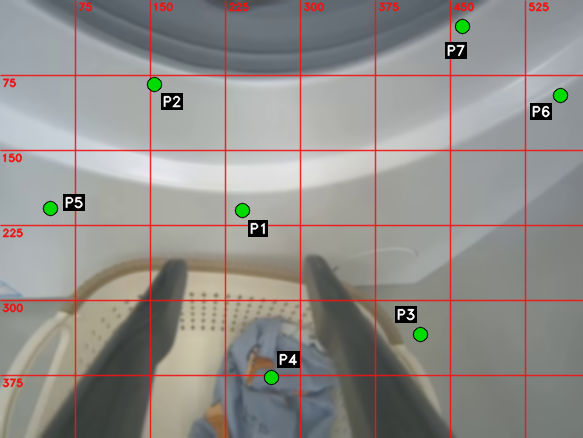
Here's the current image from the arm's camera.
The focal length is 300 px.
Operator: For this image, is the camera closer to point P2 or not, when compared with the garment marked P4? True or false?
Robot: true
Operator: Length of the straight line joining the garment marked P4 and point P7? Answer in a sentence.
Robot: The straight-line distance between the garment marked P4 and point P7 is 31.0 centimetres.
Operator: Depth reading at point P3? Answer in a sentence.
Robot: The depth at point P3 is 44.1 centimetres.
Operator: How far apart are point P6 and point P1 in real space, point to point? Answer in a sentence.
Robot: Point P1 lies at a distance from point P6 of about 21.8 centimetres.
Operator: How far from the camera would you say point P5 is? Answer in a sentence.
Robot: Point P5 sits 19.0 centimetres from the camera.
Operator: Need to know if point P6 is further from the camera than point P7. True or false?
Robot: true
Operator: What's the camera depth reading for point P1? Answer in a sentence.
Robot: The range from the camera to point P1 is 23.3 centimetres.
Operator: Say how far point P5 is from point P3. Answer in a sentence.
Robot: The straight-line distance between point P5 and point P3 is 46.0 centimetres.
